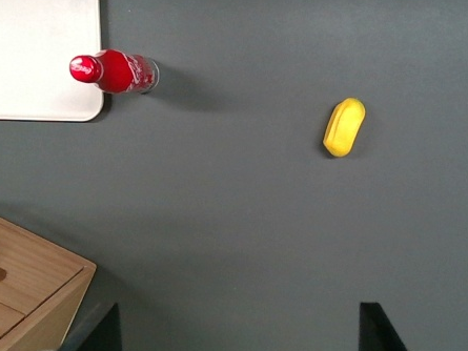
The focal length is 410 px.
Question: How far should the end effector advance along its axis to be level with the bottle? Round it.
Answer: 32 cm

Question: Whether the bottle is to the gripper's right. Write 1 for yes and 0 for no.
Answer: 0

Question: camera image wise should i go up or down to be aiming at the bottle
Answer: up

